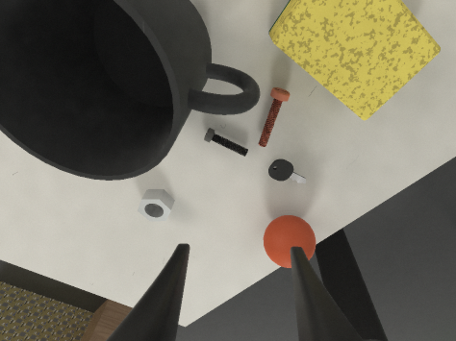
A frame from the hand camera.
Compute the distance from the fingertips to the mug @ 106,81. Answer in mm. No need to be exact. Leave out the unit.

171

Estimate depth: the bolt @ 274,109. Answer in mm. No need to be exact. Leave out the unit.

202

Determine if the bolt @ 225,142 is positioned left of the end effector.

yes

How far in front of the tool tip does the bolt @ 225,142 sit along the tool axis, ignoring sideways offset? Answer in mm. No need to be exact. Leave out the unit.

130

